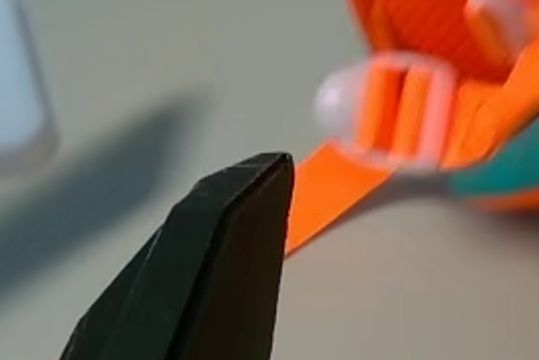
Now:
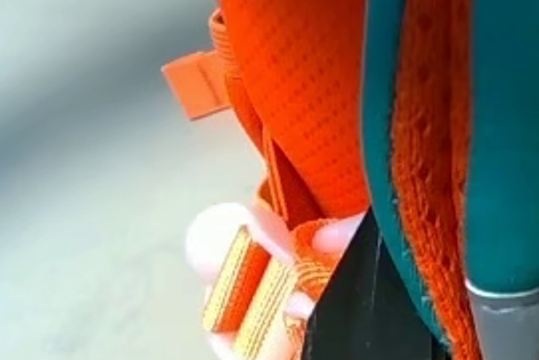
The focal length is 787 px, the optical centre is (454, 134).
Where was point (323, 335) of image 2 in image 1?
on the gripper
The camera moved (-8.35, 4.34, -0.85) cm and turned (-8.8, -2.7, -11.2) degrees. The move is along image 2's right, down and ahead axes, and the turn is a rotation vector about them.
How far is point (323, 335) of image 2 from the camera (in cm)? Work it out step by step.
In image 1: it moves with the camera, so can't triangulate
Depth by eye: about 8.2 cm
